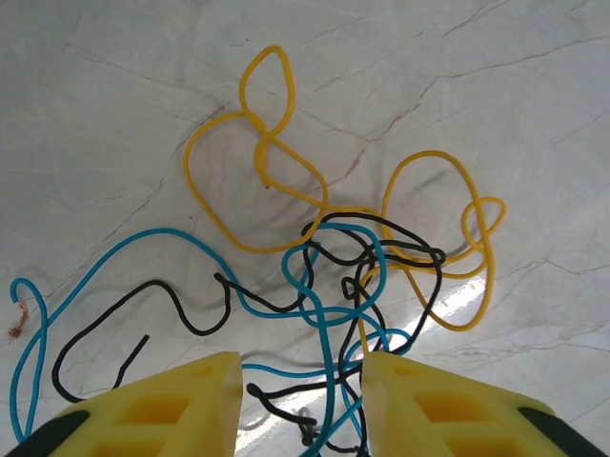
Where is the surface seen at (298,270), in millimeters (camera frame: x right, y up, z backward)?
(0, -16, -145)

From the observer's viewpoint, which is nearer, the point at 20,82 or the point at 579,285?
the point at 20,82

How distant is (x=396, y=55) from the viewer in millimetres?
140

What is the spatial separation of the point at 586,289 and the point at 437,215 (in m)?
0.07

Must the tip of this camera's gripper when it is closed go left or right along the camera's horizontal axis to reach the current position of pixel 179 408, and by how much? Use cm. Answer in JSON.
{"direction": "left", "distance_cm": 2.4}

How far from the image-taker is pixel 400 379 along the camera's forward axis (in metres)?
0.07

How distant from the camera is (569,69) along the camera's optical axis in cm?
14.5

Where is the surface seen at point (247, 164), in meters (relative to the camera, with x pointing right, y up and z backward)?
(-0.020, 0.024, -0.140)

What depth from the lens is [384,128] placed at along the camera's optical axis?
0.467 feet

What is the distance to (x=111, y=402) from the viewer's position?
0.07 metres

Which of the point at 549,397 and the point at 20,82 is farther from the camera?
the point at 549,397

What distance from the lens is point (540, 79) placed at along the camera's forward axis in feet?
0.48

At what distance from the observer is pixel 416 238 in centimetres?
14.5

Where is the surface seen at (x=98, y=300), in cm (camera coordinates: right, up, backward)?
(-7.6, -2.7, -14.1)

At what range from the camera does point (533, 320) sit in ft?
0.51

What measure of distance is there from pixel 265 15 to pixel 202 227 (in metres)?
0.08

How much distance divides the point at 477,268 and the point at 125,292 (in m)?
0.14

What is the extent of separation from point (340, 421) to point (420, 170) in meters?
0.10

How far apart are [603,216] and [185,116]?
171mm

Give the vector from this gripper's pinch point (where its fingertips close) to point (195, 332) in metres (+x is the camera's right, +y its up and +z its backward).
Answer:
(-0.041, -0.004, -0.051)

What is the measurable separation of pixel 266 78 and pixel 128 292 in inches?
3.76

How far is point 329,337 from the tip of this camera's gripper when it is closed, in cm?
5.7

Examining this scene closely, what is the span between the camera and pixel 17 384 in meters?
0.14

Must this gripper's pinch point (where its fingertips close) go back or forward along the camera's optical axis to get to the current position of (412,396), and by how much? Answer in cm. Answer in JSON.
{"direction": "back", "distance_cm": 2.5}
